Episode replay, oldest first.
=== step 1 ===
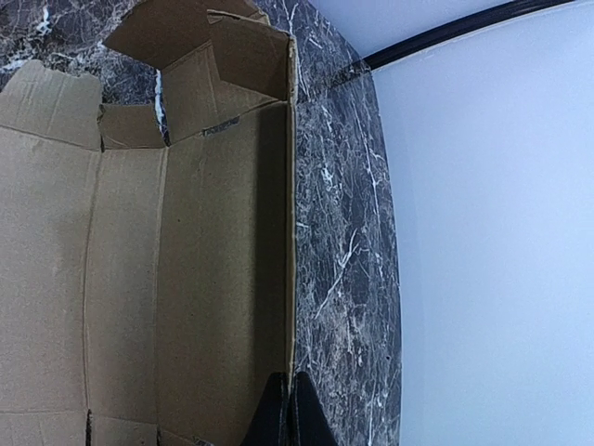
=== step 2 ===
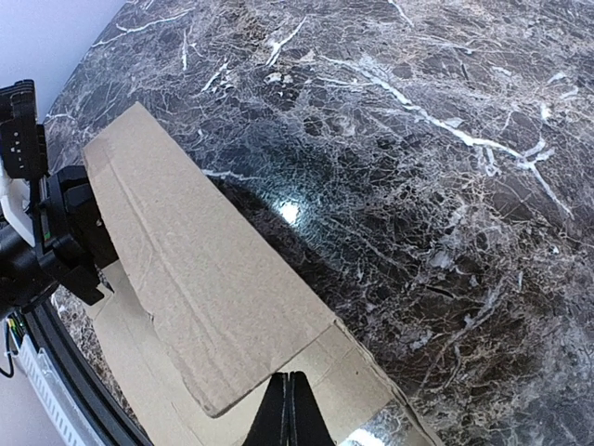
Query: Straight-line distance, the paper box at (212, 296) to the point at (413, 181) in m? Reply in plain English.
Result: Straight line: 0.150 meters.
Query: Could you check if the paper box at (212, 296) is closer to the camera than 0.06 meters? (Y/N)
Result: N
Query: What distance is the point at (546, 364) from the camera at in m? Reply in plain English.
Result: Maybe 0.132 meters.
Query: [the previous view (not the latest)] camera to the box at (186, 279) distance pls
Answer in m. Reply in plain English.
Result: The camera is 0.166 meters from the box at (186, 279).
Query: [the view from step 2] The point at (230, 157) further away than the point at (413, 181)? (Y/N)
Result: Y
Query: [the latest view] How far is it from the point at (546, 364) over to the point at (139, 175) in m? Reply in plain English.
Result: Roughly 0.248 meters.
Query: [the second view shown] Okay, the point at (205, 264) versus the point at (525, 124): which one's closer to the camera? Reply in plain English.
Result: The point at (205, 264), it seems.
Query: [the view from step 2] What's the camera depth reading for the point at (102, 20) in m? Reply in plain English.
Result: Roughly 0.475 meters.
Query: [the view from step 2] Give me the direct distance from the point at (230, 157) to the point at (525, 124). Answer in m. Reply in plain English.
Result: Looks like 0.228 meters.
